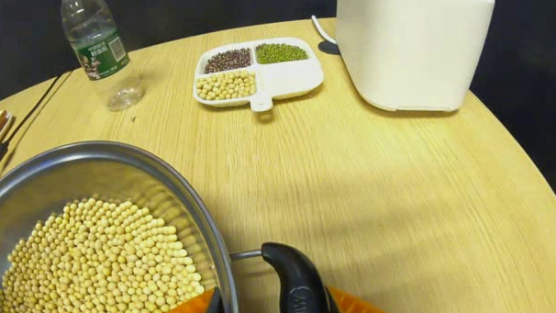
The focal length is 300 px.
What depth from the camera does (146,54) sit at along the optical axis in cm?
46.0

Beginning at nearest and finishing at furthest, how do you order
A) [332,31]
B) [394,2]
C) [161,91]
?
[394,2]
[161,91]
[332,31]

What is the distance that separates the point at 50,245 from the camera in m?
0.18

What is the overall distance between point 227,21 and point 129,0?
7.97 inches

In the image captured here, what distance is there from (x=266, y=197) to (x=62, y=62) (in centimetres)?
60.8

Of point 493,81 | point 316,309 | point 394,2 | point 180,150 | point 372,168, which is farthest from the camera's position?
point 493,81

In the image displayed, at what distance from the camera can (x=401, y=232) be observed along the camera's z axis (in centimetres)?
19.0

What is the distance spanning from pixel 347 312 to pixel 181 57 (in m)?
0.45

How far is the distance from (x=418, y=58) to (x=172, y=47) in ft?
1.35

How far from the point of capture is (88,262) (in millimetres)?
177

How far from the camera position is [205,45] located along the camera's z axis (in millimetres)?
446

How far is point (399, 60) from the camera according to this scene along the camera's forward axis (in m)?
0.22

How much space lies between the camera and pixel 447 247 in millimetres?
176

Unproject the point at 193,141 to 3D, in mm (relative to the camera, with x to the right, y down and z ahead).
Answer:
(-83, -17, 279)

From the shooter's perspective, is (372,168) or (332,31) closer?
(372,168)

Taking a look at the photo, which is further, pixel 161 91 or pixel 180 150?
pixel 161 91

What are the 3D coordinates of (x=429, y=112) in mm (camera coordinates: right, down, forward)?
(159, -53, 277)

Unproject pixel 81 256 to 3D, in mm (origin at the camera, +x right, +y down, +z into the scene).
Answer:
(-154, 87, 180)

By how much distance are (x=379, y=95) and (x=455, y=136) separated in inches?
3.49

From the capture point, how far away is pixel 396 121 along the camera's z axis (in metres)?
0.27

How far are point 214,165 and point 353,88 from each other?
18.0cm

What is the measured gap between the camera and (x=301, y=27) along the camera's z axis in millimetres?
461

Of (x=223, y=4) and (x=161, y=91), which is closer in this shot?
(x=161, y=91)
